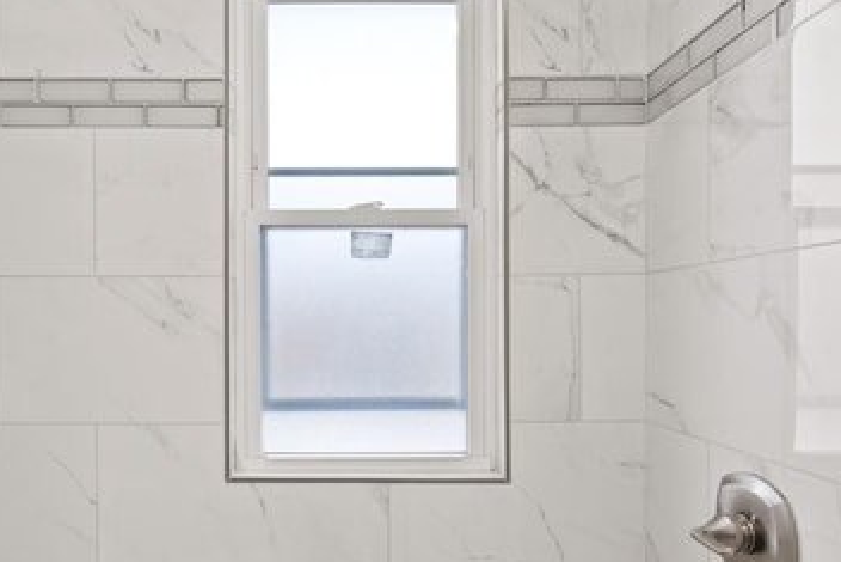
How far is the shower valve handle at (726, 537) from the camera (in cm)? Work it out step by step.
Endpoints: (690, 537), (760, 529)
Physical span ≈ 9.7 cm
Apparent span = √((760 - 690)² + (537 - 529)²) = 70 px
Focal length ≈ 890 px
Depth = focal length × physical span / apparent span = 890 × 9.7 / 70 = 123.3 cm
